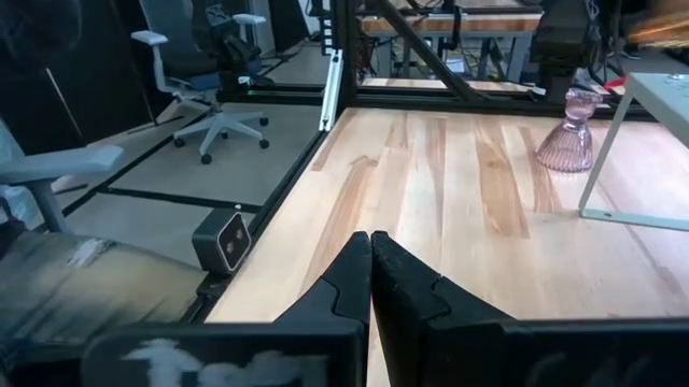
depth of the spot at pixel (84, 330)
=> 55.5 centimetres
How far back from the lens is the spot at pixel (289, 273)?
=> 32.9 centimetres
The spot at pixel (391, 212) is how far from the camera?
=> 39.9 centimetres
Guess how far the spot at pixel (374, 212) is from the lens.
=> 40.0 centimetres
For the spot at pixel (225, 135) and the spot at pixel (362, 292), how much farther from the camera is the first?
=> 242.2 centimetres
